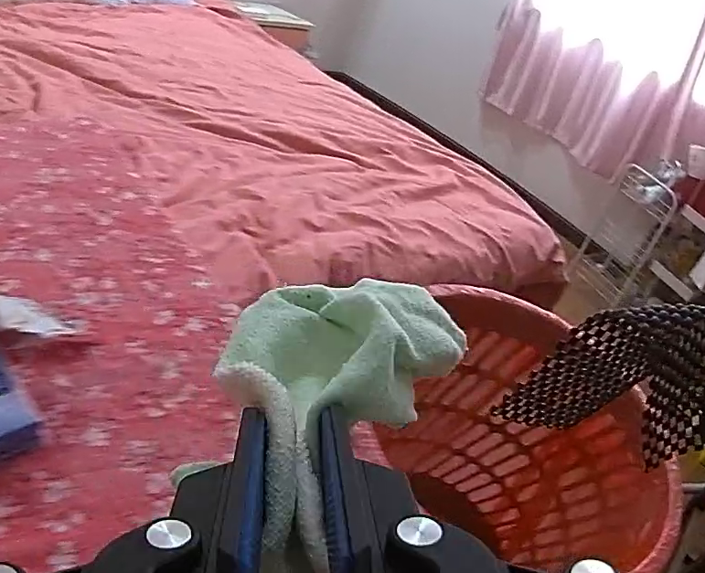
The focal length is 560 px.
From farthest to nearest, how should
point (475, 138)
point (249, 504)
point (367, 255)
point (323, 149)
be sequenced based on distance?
point (475, 138) → point (323, 149) → point (367, 255) → point (249, 504)

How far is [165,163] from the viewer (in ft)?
3.192

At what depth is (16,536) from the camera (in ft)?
0.594

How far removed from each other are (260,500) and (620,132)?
244.1cm

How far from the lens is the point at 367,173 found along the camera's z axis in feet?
3.819

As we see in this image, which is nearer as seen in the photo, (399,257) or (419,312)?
(419,312)

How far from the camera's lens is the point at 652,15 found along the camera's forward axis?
1931mm

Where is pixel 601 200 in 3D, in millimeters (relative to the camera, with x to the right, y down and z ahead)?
(1123, -380, 2346)

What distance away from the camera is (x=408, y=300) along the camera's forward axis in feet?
0.465

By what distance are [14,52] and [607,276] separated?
230.1 centimetres

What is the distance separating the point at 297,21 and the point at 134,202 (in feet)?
7.975

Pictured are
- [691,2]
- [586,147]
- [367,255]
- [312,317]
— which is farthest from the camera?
[586,147]

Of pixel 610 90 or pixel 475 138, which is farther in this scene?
pixel 475 138

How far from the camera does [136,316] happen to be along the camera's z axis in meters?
0.304

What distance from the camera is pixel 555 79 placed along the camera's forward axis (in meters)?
2.326

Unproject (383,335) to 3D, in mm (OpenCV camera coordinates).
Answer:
(7, 11, 127)

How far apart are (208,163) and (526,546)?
84.6cm

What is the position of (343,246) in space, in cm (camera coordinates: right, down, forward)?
(-1.4, -6.4, 90.0)

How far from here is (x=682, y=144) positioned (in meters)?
1.947

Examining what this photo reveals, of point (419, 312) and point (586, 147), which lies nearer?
point (419, 312)

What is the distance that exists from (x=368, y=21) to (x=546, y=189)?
4.781ft

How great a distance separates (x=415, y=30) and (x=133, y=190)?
283.5cm

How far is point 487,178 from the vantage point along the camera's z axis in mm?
1397
